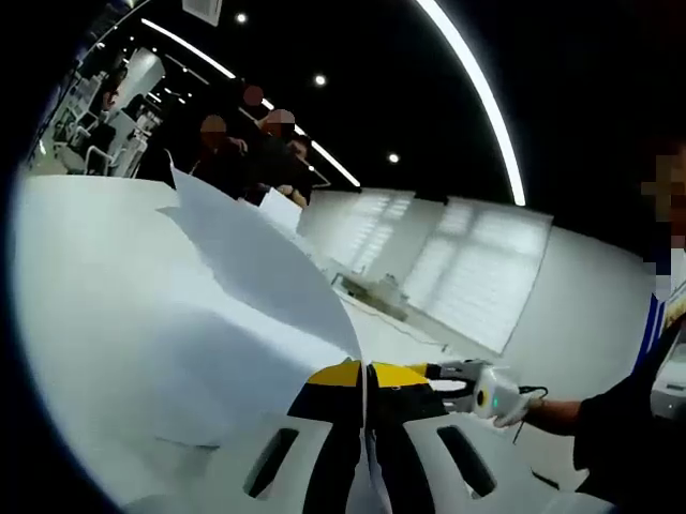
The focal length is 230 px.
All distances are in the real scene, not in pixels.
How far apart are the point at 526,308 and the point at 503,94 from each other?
7.167ft

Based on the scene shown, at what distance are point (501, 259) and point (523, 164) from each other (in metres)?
1.19

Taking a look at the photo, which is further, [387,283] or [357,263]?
[357,263]

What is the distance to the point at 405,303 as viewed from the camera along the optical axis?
8.903 feet

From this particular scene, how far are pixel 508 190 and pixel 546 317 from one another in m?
1.86

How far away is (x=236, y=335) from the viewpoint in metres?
0.16

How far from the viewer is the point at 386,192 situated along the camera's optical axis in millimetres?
4331

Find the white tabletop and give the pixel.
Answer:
(97, 311)

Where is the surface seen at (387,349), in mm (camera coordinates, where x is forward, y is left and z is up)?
(589, -68, -254)

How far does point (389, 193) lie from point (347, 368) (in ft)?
14.45

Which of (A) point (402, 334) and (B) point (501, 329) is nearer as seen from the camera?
(A) point (402, 334)

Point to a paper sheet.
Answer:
(257, 257)

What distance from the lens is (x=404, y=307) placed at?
2.73 metres

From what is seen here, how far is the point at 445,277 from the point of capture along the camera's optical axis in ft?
9.07

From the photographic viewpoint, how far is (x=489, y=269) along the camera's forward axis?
2426mm

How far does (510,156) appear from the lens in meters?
1.66

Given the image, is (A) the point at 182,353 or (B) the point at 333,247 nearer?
(A) the point at 182,353

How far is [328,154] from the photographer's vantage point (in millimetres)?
3993

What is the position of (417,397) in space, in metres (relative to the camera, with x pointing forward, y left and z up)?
(0.065, -0.018, -0.047)
